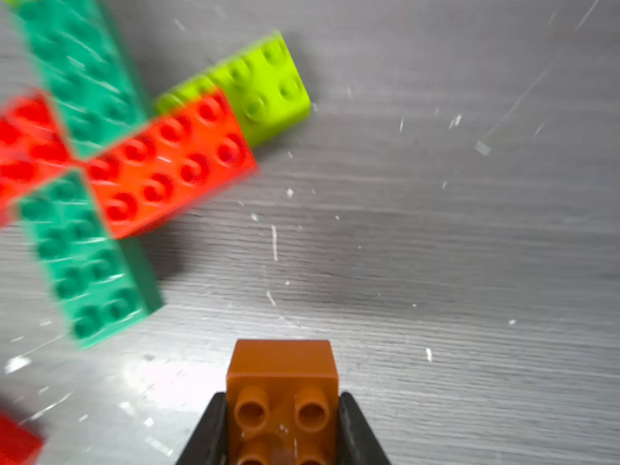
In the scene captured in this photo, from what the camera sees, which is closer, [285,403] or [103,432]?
[285,403]

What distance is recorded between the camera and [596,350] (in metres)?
0.158

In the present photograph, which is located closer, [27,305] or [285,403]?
[285,403]

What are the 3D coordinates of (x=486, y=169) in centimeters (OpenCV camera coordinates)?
(8.3, -2.8, 15.4)

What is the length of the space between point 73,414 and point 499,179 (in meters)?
0.245

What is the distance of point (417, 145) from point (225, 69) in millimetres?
94

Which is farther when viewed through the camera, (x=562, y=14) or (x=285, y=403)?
(x=562, y=14)

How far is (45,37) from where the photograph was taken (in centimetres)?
11.3

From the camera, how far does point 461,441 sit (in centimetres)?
16.0

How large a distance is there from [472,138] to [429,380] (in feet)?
0.365

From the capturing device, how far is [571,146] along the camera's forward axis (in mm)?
154

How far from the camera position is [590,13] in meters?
0.151

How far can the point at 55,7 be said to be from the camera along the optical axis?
0.113m

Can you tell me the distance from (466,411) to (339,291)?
83 millimetres

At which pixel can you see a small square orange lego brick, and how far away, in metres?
(282, 367), 0.083 metres

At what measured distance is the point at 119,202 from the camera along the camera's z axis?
112 millimetres

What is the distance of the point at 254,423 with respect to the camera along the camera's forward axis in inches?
3.08

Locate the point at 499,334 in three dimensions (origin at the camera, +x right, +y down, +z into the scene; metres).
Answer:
(0.090, 0.046, 0.157)
